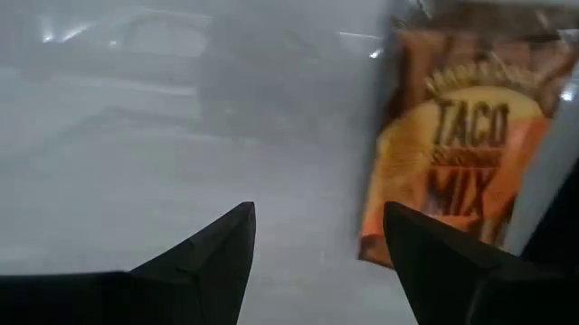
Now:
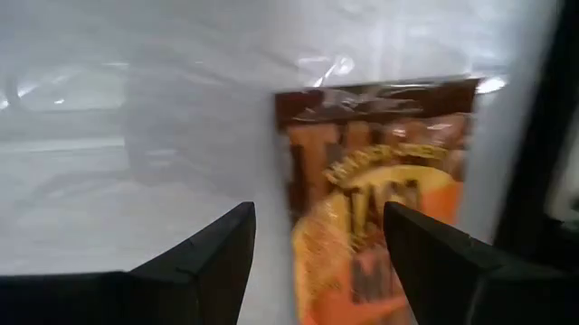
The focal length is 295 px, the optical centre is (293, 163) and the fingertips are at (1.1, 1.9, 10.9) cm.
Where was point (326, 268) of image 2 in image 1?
[403, 173]
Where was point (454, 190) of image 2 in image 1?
[541, 125]
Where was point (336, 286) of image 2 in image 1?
[410, 193]
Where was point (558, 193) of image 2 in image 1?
out of view
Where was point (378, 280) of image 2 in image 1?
[450, 194]
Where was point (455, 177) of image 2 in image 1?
[545, 112]
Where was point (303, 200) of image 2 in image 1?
[399, 104]
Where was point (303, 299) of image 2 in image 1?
[373, 200]
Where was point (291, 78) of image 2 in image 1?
out of view
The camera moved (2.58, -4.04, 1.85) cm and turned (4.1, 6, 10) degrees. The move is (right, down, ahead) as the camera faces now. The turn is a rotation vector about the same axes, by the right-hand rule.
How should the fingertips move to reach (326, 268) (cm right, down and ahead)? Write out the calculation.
Same point in image 1: (403, 173)
Lens distortion: small
Corrected for the turn = (403, 173) rotated by (-4.1, -6, -10) degrees = (371, 177)
Parallax in y = 177 - 268 = -91 px
Pixels from centre = 177 - 163 = 14 px
Depth = (focal length × move down - pixels from centre × move ahead) / parallax = (295 × (-4.04) - 14 × 1.85) / (-91) = (-1191.8 - 25.9) / (-91) = -1217.7 / (-91) = 13.4 cm
Right of the camera = (x - centre x) × depth / focal length = (326 - 293) × 13.4 / 295 = 1.5 cm
Down from the camera = (y - centre y) × depth / focal length = (268 - 163) × 13.4 / 295 = 4.8 cm
Offset = (right, down, depth) - fingertips = (1.5, 4.8, 13.4) - (1.1, 1.9, 10.9) = (0.4, 2.9, 2.5) cm
If I closed now, would that point be between the fingertips? no
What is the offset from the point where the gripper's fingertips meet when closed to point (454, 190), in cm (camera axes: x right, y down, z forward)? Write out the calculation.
Same point in image 1: (541, 125)
Lens distortion: small
Corrected for the turn = (541, 125) rotated by (-4.1, -6, -10) degrees = (483, 112)
Parallax in y = 112 - 190 = -78 px
Pixels from centre = 112 - 163 = -51 px
Depth = (focal length × move down - pixels from centre × move ahead) / parallax = (295 × (-4.04) - (-51) × 1.85) / (-78) = (-1191.8 - (-94.35)) / (-78) = -1097.45 / (-78) = 14.1 cm
Right of the camera = (x - centre x) × depth / focal length = (454 - 293) × 14.1 / 295 = 7.7 cm
Down from the camera = (y - centre y) × depth / focal length = (190 - 163) × 14.1 / 295 = 1.3 cm
Offset = (right, down, depth) - fingertips = (7.7, 1.3, 14.1) - (1.1, 1.9, 10.9) = (6.6, -0.6, 3.2) cm
If I closed now, would that point be between the fingertips? no
